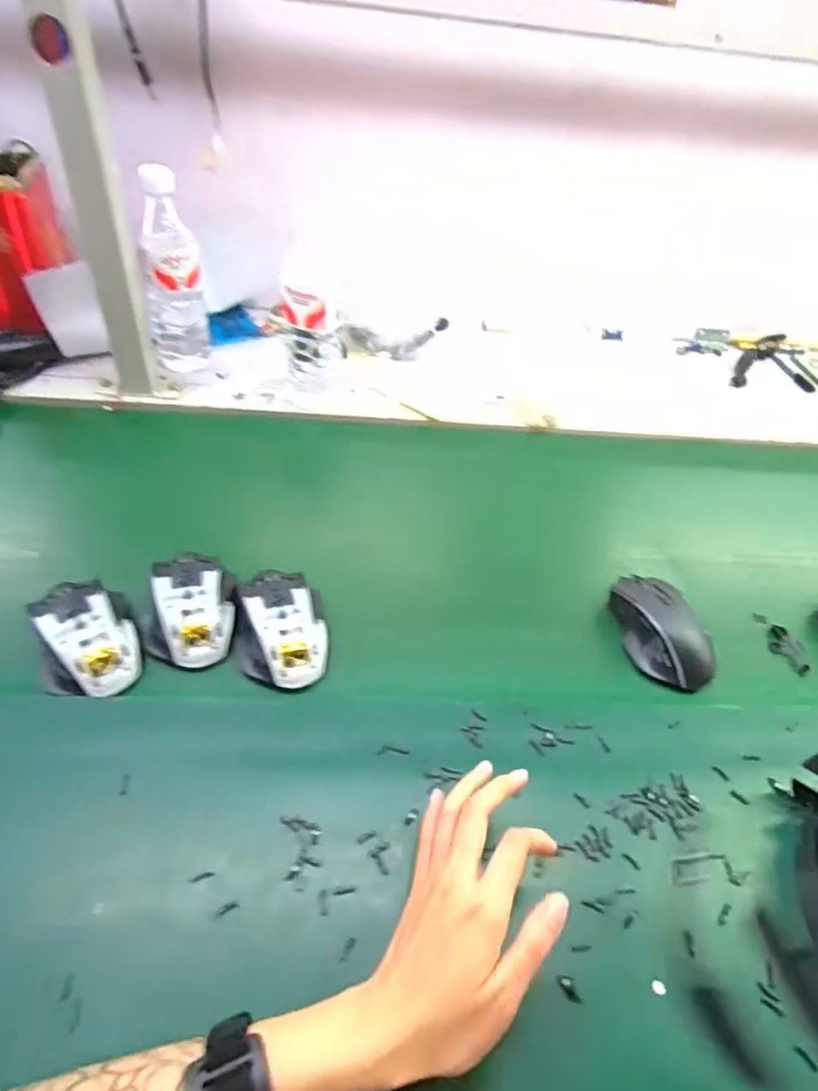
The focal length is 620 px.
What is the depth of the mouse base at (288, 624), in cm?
51.7
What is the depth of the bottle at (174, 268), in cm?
74.3
